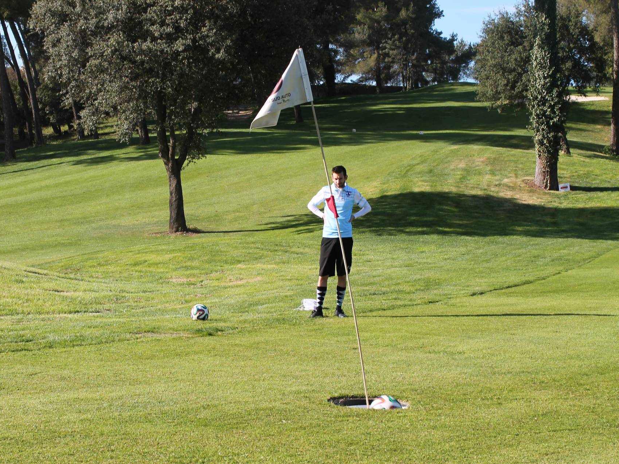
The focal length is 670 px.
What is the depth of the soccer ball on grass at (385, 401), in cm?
618.4
